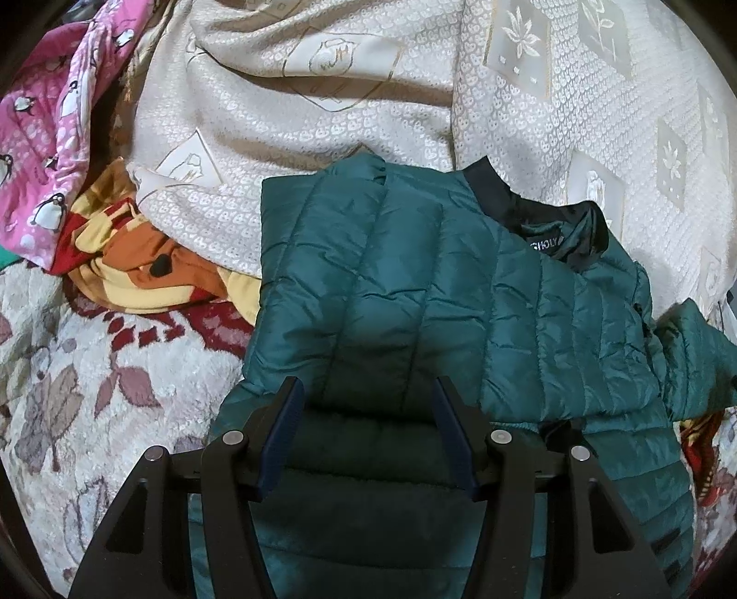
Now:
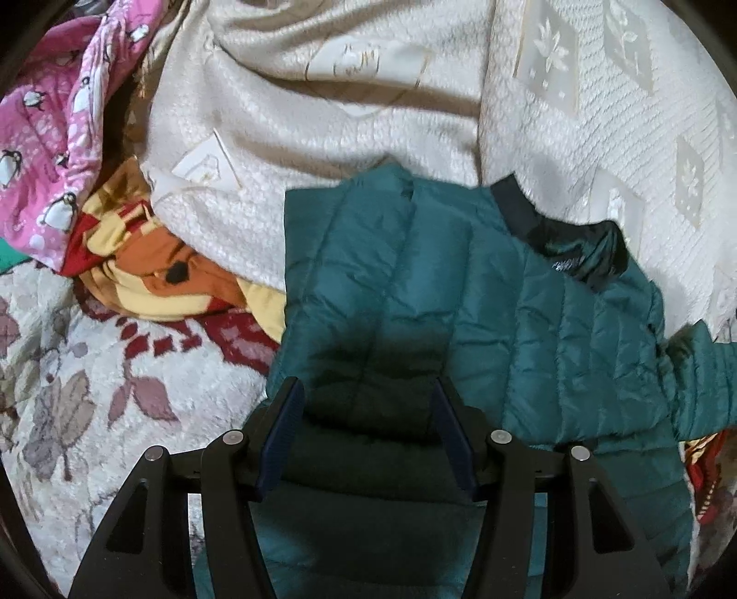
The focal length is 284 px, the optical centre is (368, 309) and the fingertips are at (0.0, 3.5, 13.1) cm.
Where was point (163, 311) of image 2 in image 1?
[147, 303]
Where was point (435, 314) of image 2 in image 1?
[406, 291]
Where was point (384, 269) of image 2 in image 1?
[355, 250]
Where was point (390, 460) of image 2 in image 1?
[364, 438]
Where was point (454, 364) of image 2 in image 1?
[427, 339]
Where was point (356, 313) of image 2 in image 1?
[328, 292]
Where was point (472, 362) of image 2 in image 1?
[445, 337]
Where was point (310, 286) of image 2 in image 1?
[283, 267]
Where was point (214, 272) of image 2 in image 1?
[196, 263]
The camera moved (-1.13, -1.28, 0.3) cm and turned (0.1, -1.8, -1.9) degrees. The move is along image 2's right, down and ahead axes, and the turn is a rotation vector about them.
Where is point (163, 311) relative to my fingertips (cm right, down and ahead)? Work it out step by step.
Match in image 1: (147, 303)
Lens distortion: too large to triangulate
Depth by eye ≈ 20.8 cm
Right of the camera ≈ -18.6 cm
Down from the camera ≈ 0.2 cm
Offset = (right, down, depth) - fingertips = (-18.6, 0.2, 20.8) - (0.0, 3.5, 13.1) = (-18.6, -3.3, 7.7) cm
Between the fingers? no
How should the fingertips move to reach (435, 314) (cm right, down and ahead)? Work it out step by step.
Match in image 1: (406, 291)
Lens distortion: small
With the camera's turn undone = (406, 291) rotated by (-0.1, 1.8, 1.9) degrees = (416, 293)
Disparity in y = 293 - 314 = -21 px
Pixels from centre = 293 - 309 = -16 px
Depth = (focal length * move down - pixels from centre * move ahead) / disparity = (284 * (-1.28) - (-16) * 0.3) / (-21) = (-363.52 - (-4.8)) / (-21) = -358.72 / (-21) = 17.1 cm
Right of the camera = (x - centre x) * depth / focal length = (435 - 368) * 17.1 / 284 = 4.0 cm
Down from the camera = (y - centre y) * depth / focal length = (314 - 309) * 17.1 / 284 = 0.3 cm
Offset = (right, down, depth) - fingertips = (4.0, 0.3, 17.1) - (0.0, 3.5, 13.1) = (4.0, -3.2, 4.0) cm
Between the fingers? no
